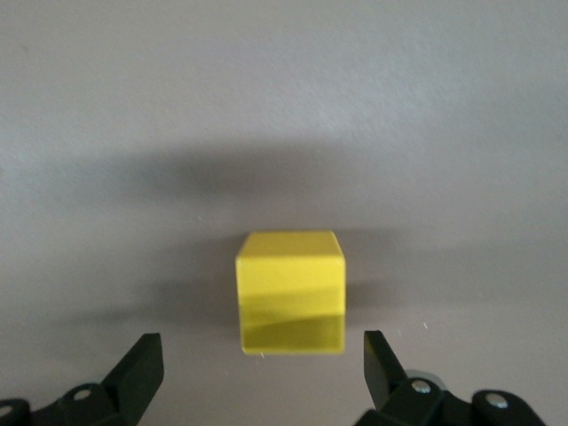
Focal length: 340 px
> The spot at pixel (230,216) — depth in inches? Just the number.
8.1
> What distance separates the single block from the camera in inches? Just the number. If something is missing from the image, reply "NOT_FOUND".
6.6
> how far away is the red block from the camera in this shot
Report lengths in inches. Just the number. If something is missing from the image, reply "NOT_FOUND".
NOT_FOUND
